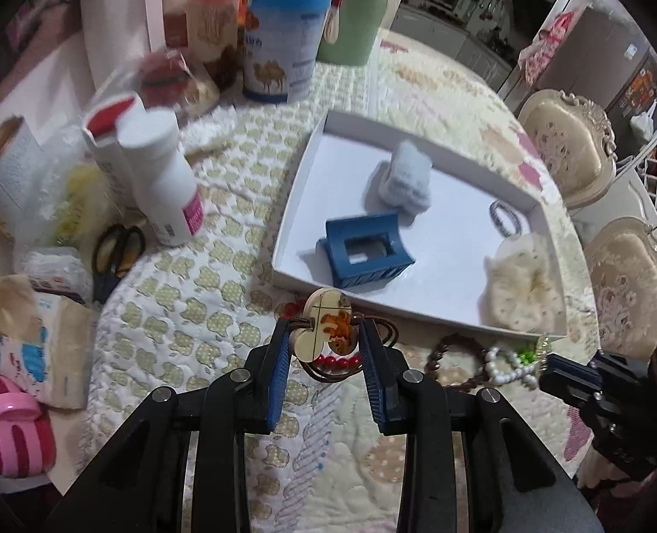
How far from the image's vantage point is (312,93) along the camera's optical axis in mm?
326

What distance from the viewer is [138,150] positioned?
0.359ft

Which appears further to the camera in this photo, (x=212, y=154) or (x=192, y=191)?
(x=212, y=154)

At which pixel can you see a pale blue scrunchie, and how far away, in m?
(407,182), 0.225 m

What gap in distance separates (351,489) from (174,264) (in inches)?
8.83

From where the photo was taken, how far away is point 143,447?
0.05 meters

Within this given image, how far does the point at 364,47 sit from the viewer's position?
14.60 inches

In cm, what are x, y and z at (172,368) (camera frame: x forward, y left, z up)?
(15.8, 11.4, -7.5)

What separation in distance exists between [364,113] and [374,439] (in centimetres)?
38.5

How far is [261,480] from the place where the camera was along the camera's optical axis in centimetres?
14.1

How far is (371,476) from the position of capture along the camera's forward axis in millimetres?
157

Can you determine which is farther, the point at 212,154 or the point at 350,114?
the point at 350,114

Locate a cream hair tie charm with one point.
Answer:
(326, 328)

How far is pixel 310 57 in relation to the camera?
258 millimetres

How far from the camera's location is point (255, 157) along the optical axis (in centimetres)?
25.5

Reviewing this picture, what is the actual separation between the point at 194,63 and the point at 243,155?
146 mm

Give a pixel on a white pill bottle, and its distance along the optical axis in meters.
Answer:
(163, 186), 0.144 meters

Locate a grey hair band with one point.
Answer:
(506,219)

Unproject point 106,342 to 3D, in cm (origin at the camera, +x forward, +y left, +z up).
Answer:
(14.1, 16.8, -5.8)

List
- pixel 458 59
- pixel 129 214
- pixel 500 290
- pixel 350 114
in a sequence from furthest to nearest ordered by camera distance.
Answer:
pixel 458 59
pixel 350 114
pixel 500 290
pixel 129 214

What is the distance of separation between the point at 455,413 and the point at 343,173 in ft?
0.81

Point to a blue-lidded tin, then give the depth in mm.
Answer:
(281,41), 219 mm
